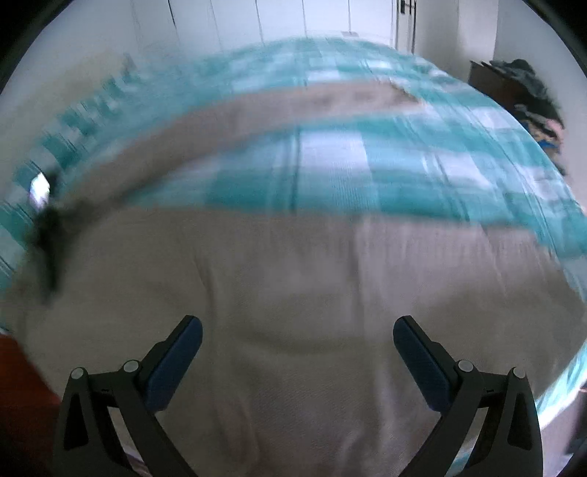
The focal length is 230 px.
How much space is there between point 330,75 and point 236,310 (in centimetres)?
50.8

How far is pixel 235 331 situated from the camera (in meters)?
0.145

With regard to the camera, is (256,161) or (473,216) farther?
(256,161)

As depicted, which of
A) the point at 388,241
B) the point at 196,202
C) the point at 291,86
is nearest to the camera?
the point at 388,241

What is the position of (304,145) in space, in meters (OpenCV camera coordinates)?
(0.008, -0.121, 0.239)

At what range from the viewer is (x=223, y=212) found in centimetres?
19.7

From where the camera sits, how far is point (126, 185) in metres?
0.245

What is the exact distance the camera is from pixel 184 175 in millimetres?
233

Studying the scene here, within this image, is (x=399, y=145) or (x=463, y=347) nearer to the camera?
(x=463, y=347)

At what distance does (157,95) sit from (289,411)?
92.6 centimetres

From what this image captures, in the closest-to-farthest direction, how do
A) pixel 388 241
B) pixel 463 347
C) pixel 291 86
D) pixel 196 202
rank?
pixel 463 347
pixel 388 241
pixel 196 202
pixel 291 86

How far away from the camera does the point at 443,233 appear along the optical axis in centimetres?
15.3

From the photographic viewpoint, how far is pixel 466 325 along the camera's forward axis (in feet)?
0.414

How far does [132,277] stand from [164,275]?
1.39 inches

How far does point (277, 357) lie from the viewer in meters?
0.134

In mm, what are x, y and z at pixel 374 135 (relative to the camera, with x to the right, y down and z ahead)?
(96, -145, 244)

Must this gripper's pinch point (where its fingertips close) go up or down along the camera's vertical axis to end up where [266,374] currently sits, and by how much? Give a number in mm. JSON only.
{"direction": "down", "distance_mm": 42}

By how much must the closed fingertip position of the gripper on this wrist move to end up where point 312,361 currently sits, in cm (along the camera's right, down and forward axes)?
(0.9, 3.3, 0.2)

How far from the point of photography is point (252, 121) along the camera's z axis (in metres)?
0.285

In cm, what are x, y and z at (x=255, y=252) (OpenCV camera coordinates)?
(-3.3, 0.1, 17.4)

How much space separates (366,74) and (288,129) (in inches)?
13.34

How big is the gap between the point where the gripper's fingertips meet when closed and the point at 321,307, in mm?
26

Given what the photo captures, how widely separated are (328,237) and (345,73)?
46.6 centimetres

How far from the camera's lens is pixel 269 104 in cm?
31.2

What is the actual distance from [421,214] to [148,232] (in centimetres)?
26.0

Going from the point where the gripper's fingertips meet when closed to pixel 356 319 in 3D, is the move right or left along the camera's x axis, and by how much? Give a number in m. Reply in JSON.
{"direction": "right", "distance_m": 0.038}

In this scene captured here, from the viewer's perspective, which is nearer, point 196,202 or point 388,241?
point 388,241
